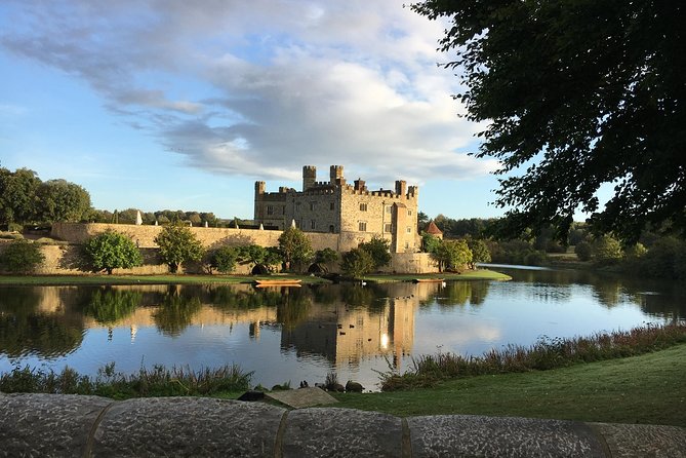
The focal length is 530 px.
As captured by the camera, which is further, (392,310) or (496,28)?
(392,310)

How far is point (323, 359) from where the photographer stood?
19.2m

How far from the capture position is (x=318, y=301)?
121 ft

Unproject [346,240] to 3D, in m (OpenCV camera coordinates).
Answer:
(0.38, 1.45, 64.88)

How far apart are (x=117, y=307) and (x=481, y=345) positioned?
2008 cm

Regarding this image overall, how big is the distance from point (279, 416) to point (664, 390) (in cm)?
918

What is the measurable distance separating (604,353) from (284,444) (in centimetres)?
1666

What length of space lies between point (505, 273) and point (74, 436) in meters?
78.1

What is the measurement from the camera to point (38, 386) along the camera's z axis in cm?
1110

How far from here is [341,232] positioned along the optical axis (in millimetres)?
64375

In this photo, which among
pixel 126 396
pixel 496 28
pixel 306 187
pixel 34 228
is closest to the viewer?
pixel 496 28

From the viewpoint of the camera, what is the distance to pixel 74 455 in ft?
9.08

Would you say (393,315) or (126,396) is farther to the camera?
(393,315)

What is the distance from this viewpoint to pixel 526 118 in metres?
8.72

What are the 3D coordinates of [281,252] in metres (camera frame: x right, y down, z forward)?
(-6.76, 2.54, 57.88)

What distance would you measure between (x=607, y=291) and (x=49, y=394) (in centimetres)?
5708

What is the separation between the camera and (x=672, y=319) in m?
31.7

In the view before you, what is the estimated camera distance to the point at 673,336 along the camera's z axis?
19.6 m

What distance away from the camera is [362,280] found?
179 ft

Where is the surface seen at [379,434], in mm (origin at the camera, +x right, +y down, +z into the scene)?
(201, 1118, 2863)

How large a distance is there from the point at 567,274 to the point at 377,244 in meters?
33.0

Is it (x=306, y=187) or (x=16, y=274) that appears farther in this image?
(x=306, y=187)

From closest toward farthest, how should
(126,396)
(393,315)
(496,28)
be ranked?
(496,28)
(126,396)
(393,315)
